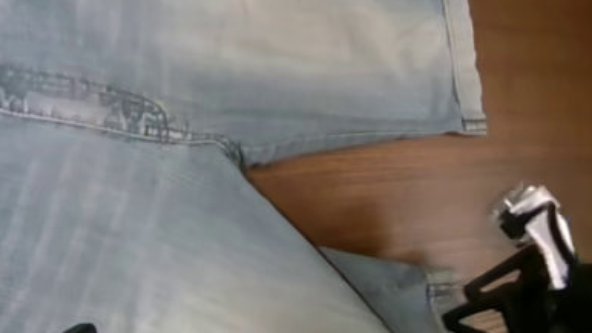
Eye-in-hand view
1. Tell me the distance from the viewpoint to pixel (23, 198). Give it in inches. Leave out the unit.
14.8
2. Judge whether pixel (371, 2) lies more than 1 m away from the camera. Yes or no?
No
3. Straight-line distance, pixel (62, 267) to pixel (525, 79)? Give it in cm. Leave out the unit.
51.7
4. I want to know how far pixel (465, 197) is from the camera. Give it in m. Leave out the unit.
0.512
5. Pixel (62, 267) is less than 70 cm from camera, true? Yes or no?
Yes
